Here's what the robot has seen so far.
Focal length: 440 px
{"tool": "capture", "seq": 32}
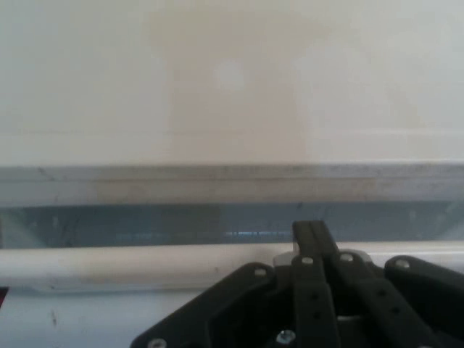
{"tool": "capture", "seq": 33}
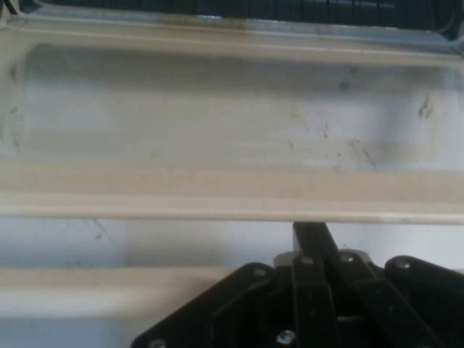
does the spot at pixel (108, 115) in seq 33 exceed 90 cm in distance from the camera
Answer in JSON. {"result": false}
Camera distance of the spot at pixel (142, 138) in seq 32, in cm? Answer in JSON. {"result_cm": 25.3}
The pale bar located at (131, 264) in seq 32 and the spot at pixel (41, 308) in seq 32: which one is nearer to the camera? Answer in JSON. {"result": "pale bar located at (131, 264) in seq 32"}
